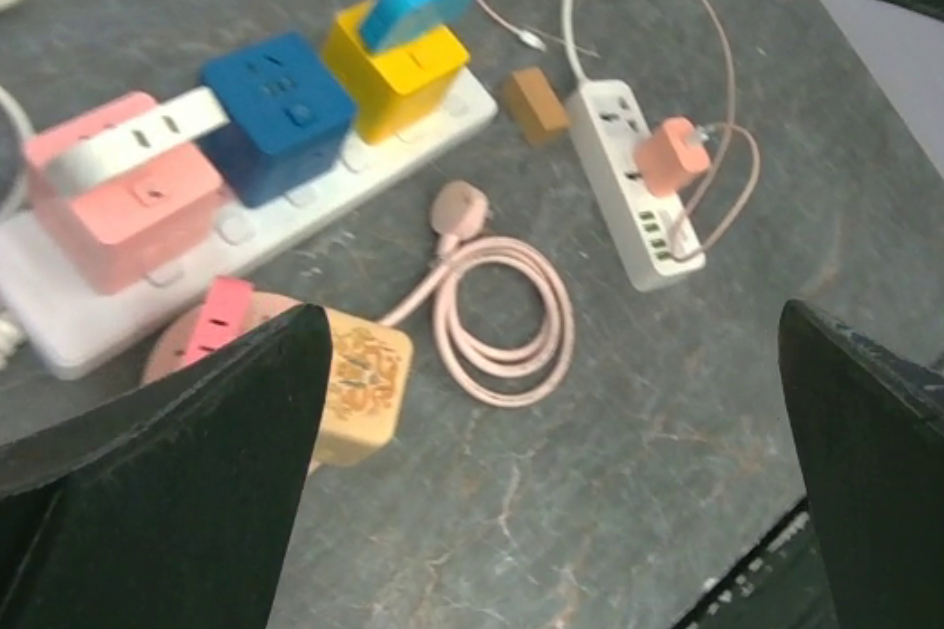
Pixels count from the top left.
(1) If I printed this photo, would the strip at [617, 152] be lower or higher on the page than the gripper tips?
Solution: higher
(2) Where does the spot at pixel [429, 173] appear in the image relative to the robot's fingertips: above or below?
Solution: above
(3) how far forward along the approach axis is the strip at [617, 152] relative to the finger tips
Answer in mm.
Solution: 320
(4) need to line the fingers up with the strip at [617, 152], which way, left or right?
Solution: right
